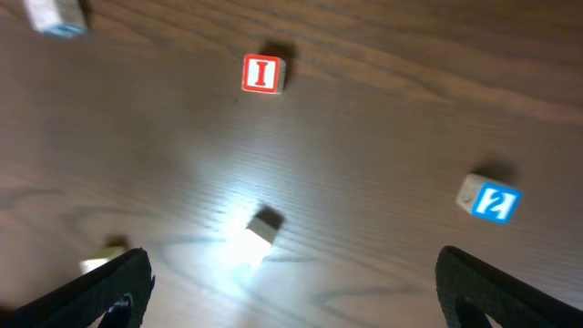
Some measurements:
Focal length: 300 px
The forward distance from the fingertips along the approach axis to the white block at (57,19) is 22.4 cm.
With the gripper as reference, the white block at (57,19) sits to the left.
